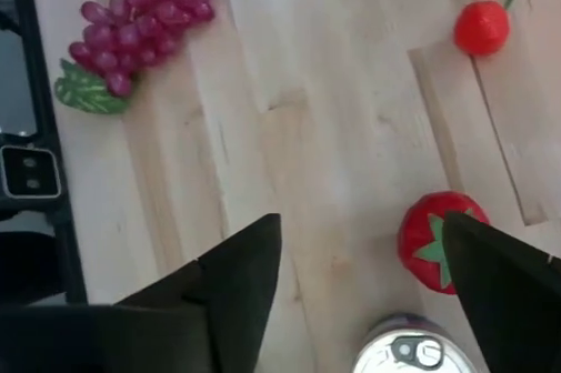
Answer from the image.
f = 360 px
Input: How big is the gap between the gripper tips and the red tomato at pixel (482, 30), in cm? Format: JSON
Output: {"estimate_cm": 20.1}
